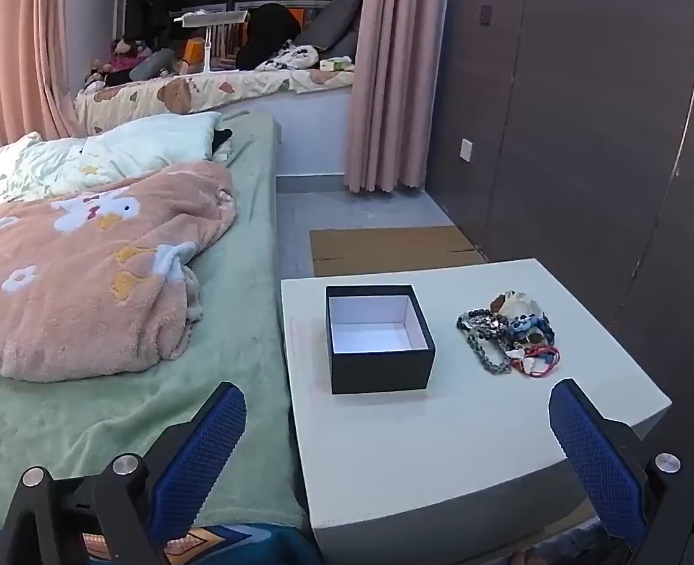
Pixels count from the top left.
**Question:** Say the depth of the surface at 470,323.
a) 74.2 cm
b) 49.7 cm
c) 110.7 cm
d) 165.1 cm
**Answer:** b

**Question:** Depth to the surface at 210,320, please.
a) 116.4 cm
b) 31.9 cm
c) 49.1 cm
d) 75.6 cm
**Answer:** c

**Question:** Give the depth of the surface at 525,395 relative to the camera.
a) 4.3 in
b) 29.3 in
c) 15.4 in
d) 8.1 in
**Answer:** c

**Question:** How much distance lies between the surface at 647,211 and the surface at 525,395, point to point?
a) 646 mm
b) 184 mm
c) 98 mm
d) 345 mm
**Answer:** a

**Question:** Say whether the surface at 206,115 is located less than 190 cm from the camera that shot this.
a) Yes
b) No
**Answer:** a

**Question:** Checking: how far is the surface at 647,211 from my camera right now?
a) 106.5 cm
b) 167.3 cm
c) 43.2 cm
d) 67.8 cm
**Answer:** d

